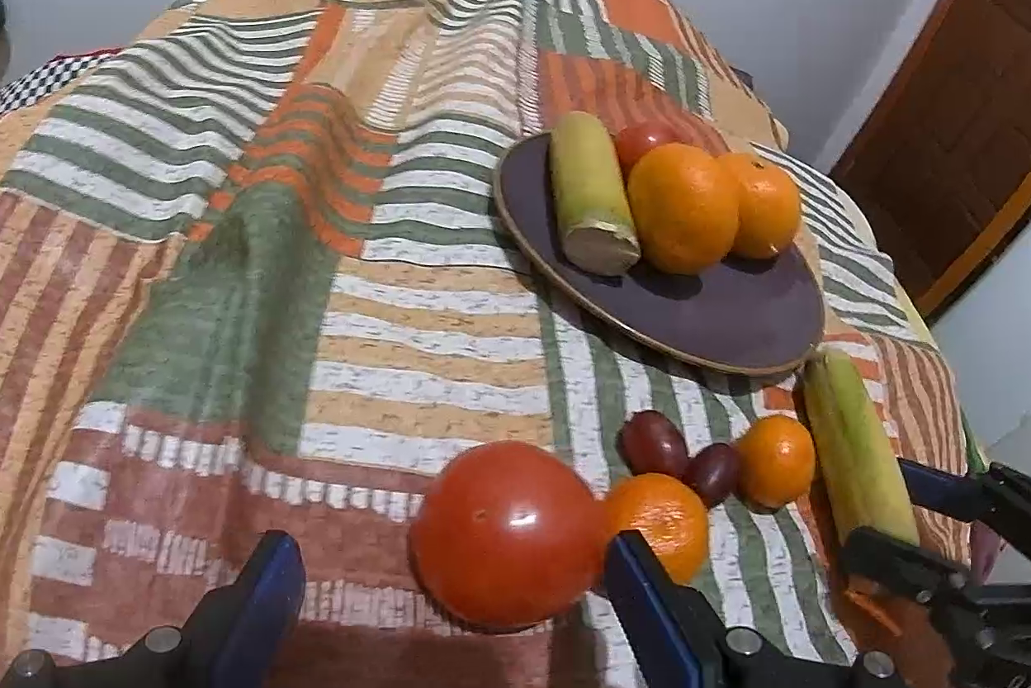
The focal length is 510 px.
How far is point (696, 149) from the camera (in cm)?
19.6
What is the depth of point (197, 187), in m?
0.21
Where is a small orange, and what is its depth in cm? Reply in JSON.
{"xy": [658, 525], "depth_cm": 13.1}
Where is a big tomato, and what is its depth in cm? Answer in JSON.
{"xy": [508, 533], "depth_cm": 11.2}
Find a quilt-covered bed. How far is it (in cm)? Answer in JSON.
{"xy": [189, 337], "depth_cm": 15.1}
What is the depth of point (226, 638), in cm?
7.2
